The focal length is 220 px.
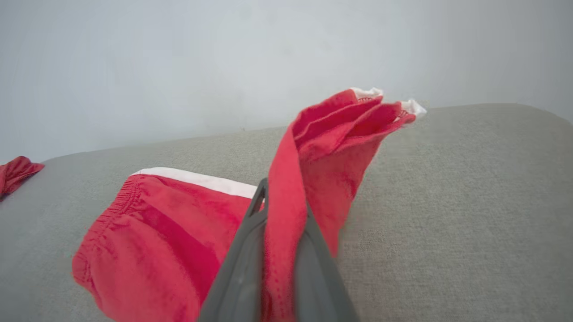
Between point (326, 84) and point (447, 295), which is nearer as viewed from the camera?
point (447, 295)

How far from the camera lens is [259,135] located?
35.4 centimetres

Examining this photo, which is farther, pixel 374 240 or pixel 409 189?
pixel 409 189

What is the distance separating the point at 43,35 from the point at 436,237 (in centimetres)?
79.1

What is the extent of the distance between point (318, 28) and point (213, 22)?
19.4cm

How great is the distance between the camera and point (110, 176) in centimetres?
34.2

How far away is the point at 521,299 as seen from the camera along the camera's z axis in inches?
5.22

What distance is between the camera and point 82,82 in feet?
1.724

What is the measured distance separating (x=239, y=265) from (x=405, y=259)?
0.154 metres

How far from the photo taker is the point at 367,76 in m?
0.437

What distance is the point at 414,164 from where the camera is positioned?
233 millimetres

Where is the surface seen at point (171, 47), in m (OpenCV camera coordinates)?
(-0.233, -0.232, 0.443)

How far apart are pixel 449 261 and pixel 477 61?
416mm

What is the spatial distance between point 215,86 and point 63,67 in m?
0.378

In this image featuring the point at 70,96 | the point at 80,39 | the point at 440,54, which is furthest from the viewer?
the point at 70,96

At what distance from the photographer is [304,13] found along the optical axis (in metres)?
0.378

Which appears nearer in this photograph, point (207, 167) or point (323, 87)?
point (207, 167)

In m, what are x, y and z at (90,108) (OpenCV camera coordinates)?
(-0.525, -0.142, 0.576)

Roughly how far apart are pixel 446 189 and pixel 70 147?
0.995 metres

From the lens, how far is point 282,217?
7.4 centimetres

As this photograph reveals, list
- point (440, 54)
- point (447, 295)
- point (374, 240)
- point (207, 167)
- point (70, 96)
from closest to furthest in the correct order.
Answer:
point (447, 295) → point (374, 240) → point (207, 167) → point (440, 54) → point (70, 96)

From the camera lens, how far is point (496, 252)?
0.156 m

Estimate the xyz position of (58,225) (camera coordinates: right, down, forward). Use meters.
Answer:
(-0.300, 0.085, 0.278)
